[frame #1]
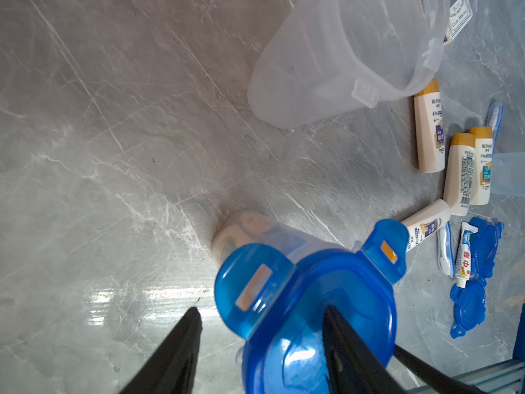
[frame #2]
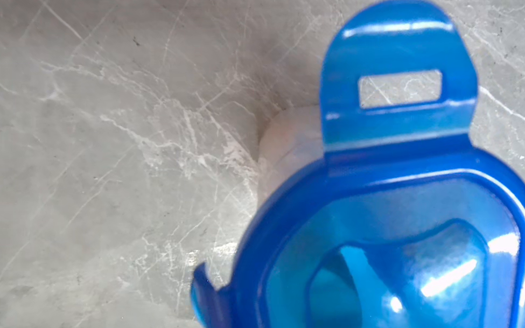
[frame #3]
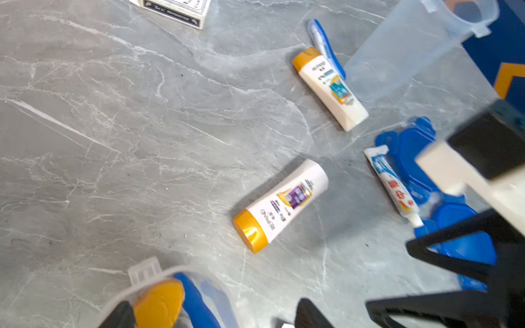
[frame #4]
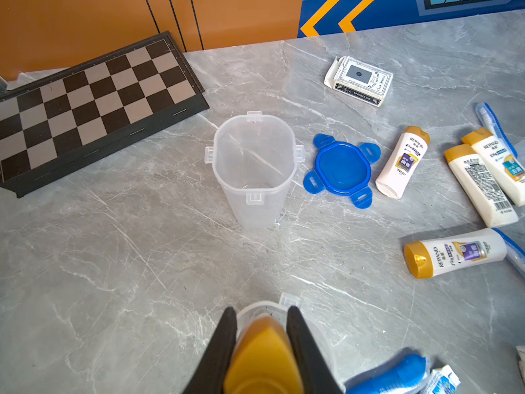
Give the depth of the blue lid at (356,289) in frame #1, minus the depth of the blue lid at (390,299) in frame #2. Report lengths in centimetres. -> 2.4
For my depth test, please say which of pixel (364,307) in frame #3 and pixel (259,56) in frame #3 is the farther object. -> pixel (259,56) in frame #3
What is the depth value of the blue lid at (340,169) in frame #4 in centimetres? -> 34.0
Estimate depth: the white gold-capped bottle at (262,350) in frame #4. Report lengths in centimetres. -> 6.9
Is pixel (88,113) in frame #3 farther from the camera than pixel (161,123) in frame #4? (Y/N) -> N
